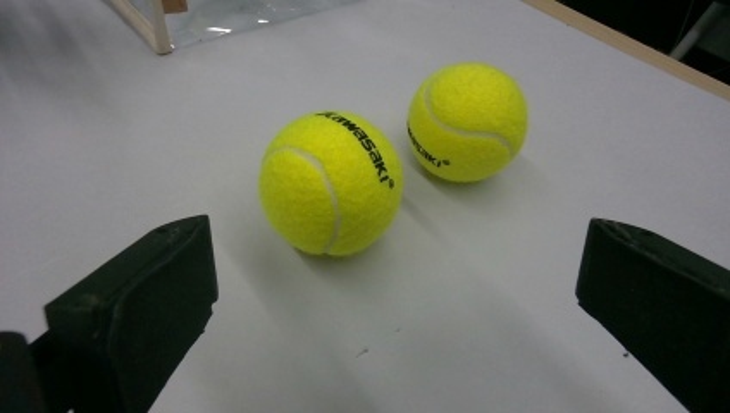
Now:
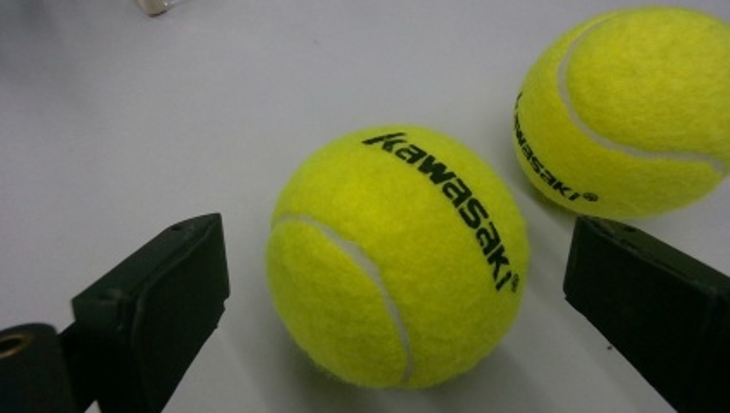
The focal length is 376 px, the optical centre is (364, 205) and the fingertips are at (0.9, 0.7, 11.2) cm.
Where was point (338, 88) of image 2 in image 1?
[296, 107]
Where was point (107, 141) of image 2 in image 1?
[129, 136]
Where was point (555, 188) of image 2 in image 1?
[429, 160]
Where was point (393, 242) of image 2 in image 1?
[329, 152]
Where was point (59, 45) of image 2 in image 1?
[89, 71]
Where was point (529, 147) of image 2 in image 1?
[413, 136]
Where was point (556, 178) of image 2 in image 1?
[428, 152]
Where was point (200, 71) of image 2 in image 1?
[198, 93]
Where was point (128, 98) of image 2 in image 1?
[144, 108]
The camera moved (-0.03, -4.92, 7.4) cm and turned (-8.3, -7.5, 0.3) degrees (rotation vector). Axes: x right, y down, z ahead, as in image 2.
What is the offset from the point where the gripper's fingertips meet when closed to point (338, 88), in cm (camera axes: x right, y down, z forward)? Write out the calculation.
In image 1: (296, 107)
Lens distortion: small
Without the rotation = (296, 107) rotated by (8.3, 7.5, -0.3) degrees = (343, 48)
Shift in y = 48 - 88 = -40 px
Pixels from centre = 48 - 205 = -157 px
Depth = (focal length · move down - pixels from centre · move ahead) / shift = (376 · (-4.92) - (-157) · 7.4) / (-40) = (-1849.92 - (-1161.8)) / (-40) = -688.12 / (-40) = 17.2 cm
Right of the camera = (x - centre x) · depth / focal length = (338 - 364) · 17.2 / 376 = -1.2 cm
Down from the camera = (y - centre y) · depth / focal length = (88 - 205) · 17.2 / 376 = -5.4 cm
Offset = (right, down, depth) - fingertips = (-1.2, -5.4, 17.2) - (0.9, 0.7, 11.2) = (-2.1, -6.1, 6.0) cm
Between the fingers? no
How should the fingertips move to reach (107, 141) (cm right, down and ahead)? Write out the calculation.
In image 1: (129, 136)
Lens distortion: small
Without the rotation = (129, 136) rotated by (8.3, 7.5, -0.3) degrees = (185, 86)
Shift in x = 185 - 107 = 78 px
Pixels from centre = 185 - 364 = -179 px
Depth = (focal length · move right - pixels from centre · move ahead) / shift = (376 · (-0.03) - (-179) · 7.4) / 78 = (-11.28 - (-1324.6)) / 78 = 1313.32 / 78 = 16.8 cm
Right of the camera = (x - centre x) · depth / focal length = (107 - 364) · 16.8 / 376 = -11.5 cm
Down from the camera = (y - centre y) · depth / focal length = (141 - 205) · 16.8 / 376 = -2.9 cm
Offset = (right, down, depth) - fingertips = (-11.5, -2.9, 16.8) - (0.9, 0.7, 11.2) = (-12.4, -3.6, 5.6) cm
Between the fingers? no
